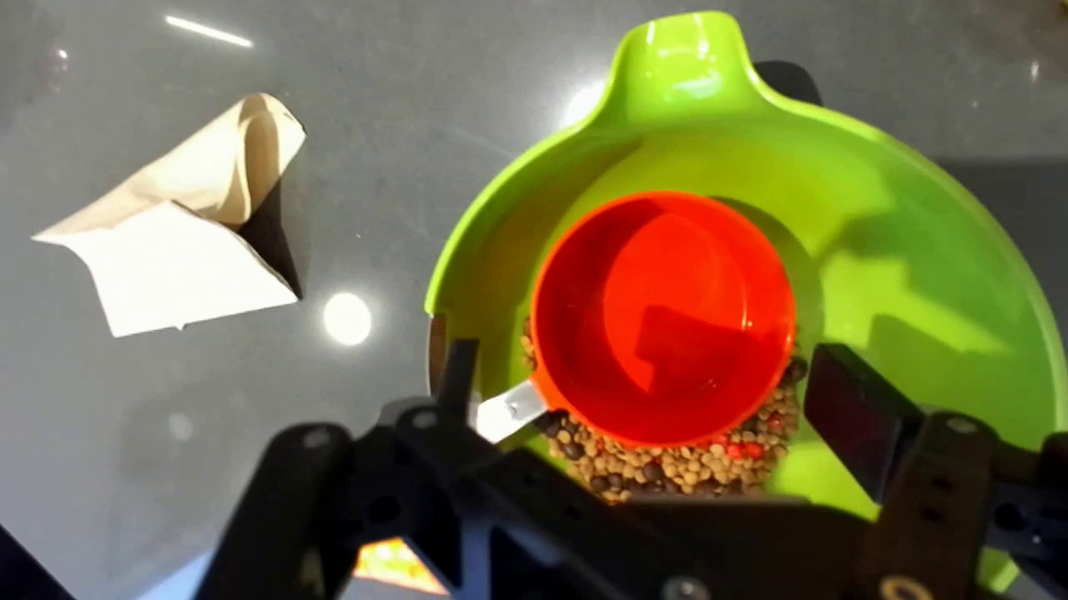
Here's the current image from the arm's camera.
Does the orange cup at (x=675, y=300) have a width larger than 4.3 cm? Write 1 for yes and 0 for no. 1
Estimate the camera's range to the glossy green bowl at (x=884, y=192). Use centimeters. Looks like 19.2 cm.
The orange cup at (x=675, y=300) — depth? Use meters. About 0.258 m.
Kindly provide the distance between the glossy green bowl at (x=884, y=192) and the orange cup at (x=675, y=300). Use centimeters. It's about 9.0 cm.
